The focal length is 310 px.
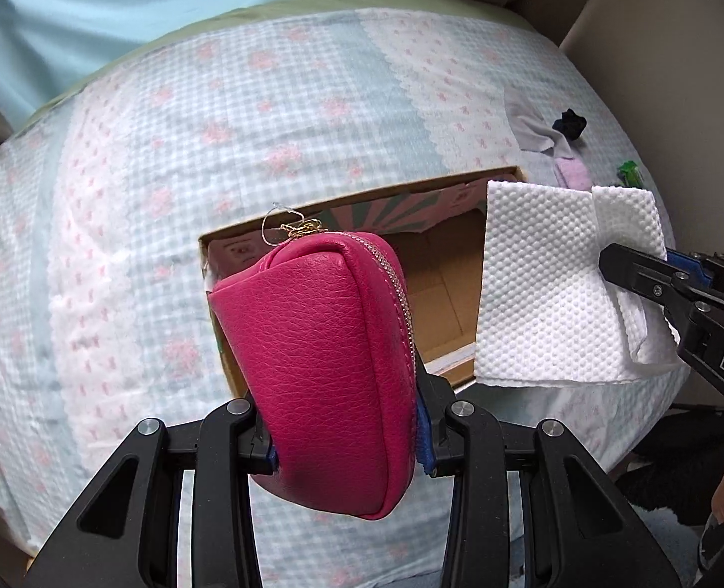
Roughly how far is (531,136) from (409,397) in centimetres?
49.7

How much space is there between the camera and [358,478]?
81 mm

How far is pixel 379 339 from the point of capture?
0.08 m

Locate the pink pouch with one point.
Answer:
(322, 362)

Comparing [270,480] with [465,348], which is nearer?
[270,480]

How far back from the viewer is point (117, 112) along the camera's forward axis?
325mm

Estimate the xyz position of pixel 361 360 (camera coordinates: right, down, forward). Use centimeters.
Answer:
(0.0, 1.6, 7.5)

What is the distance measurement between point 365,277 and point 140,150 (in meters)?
0.45

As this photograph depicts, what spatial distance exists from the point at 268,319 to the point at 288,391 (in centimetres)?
2.0

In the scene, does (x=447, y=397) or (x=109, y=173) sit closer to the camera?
(x=447, y=397)

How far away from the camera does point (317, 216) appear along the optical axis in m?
0.25

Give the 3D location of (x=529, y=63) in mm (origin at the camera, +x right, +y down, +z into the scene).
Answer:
(357, -469, 435)

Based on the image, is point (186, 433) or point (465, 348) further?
point (465, 348)

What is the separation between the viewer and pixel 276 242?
26.3 centimetres

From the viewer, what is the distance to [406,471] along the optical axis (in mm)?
82

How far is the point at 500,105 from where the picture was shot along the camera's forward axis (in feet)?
1.31

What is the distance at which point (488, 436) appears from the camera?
0.07m

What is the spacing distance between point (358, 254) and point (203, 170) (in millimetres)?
354
